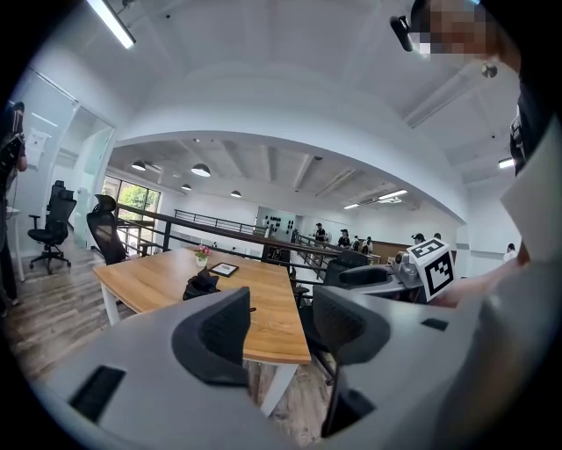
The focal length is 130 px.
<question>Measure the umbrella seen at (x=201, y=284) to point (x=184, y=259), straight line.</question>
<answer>Roughly 53 cm.</answer>
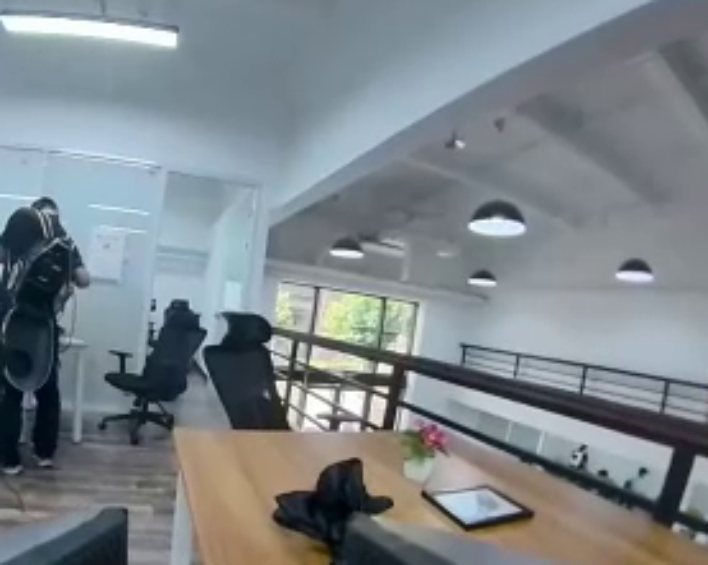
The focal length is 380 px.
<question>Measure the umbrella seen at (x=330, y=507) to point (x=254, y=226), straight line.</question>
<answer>Roughly 335 cm.</answer>
